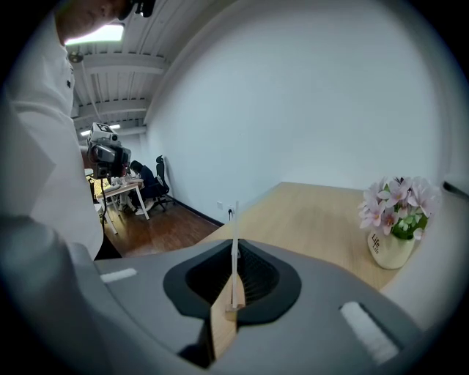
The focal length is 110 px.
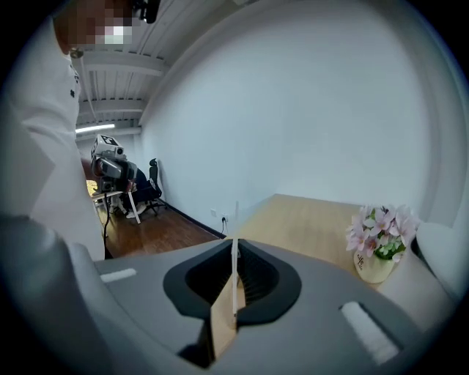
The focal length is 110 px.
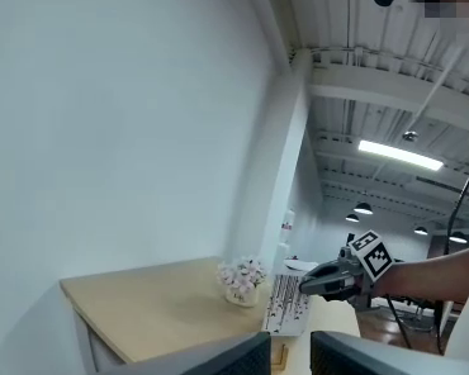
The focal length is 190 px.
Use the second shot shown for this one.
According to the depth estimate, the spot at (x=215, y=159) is 1.11 m from the camera.
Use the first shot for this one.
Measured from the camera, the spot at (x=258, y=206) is 0.47 m away.
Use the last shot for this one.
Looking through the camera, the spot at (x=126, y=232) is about 0.77 m away.
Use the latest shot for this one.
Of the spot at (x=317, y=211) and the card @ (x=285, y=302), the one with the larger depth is the spot at (x=317, y=211).
